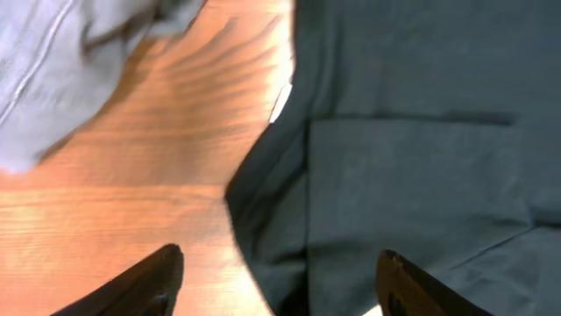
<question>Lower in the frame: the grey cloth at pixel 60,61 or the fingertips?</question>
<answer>In the frame, the fingertips appear lower than the grey cloth at pixel 60,61.</answer>
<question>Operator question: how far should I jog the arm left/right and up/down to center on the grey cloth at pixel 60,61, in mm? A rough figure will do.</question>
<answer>Approximately 99 millimeters left and 56 millimeters up.</answer>
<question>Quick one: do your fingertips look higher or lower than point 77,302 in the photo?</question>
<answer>In the photo, the fingertips appear higher than point 77,302.</answer>
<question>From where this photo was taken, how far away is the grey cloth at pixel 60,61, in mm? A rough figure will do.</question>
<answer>Maybe 127 millimeters.</answer>
